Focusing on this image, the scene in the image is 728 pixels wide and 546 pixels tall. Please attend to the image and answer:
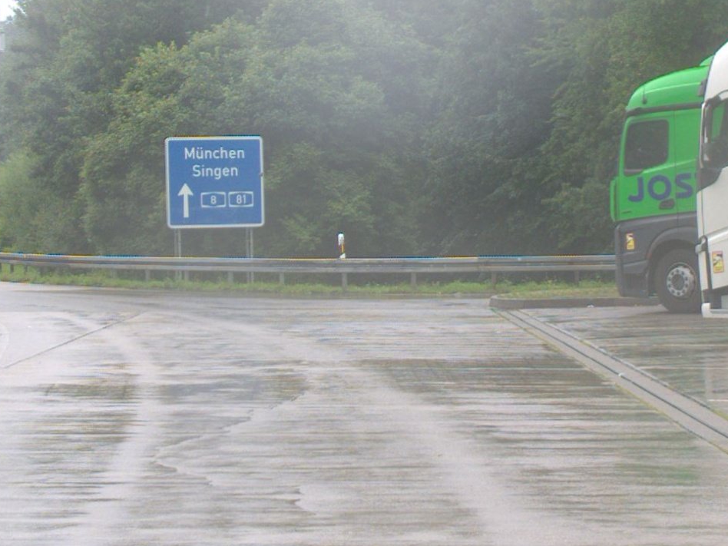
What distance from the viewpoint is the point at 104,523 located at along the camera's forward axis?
520 inches

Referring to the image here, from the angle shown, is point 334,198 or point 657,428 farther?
point 334,198

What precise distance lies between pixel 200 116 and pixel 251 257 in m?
4.11

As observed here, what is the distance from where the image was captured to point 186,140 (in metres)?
66.3

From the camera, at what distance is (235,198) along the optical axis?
66.7 m

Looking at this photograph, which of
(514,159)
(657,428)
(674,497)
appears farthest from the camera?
(514,159)

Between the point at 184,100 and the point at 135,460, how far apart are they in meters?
55.9

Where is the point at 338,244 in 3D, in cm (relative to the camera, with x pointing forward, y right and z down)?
(7034, -69, -75)

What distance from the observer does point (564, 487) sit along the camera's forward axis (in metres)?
15.3

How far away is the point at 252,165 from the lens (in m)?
66.8

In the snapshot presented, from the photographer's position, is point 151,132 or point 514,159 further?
point 514,159

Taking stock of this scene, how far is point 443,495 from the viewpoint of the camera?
14.4 metres

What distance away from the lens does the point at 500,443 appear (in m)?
18.5

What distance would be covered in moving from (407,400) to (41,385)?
3887mm

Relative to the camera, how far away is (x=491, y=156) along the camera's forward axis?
80.0m

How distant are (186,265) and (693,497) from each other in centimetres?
4993

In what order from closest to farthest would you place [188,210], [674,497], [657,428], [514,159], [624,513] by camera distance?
[624,513], [674,497], [657,428], [188,210], [514,159]

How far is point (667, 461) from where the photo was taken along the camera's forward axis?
1643 centimetres

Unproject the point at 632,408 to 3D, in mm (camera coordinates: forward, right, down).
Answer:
(21691, 2207, 1107)

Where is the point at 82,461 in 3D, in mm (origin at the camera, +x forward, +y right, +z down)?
(16831, -1803, 1196)

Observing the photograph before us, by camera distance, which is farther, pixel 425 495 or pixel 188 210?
pixel 188 210

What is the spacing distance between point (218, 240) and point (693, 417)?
52695 millimetres

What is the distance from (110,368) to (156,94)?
47.0m
